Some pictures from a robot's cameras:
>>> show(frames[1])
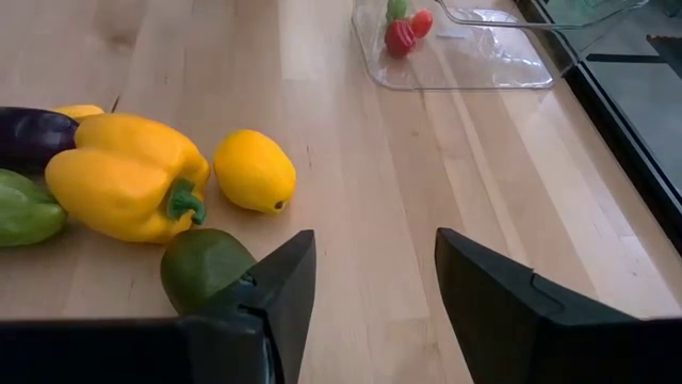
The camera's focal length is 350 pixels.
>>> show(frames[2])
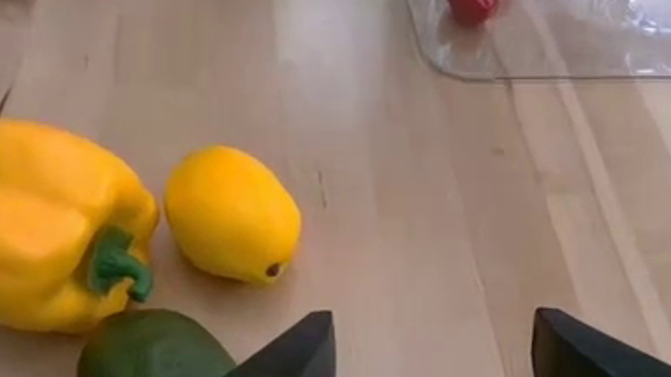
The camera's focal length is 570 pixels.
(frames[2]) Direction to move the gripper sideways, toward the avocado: left.
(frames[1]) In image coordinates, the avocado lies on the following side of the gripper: left.
